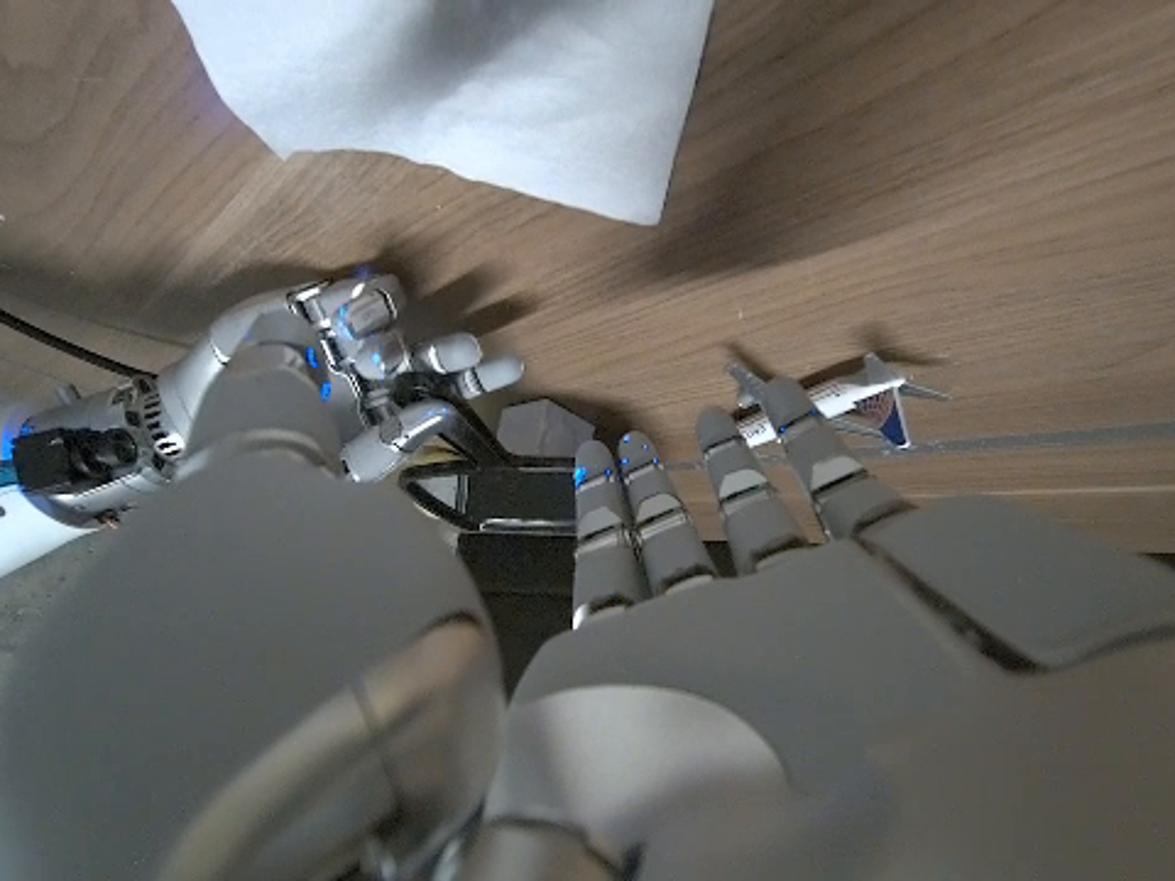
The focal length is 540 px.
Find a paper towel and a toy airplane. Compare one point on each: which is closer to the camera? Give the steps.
Paper towel: pixel (525, 94), depth ≈ 17.5 cm
Toy airplane: pixel (855, 400), depth ≈ 27.2 cm
Depths: 17.5 < 27.2
Closer to the camera: paper towel
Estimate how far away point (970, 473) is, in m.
0.38
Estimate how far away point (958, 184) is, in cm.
17.7
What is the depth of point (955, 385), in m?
0.28
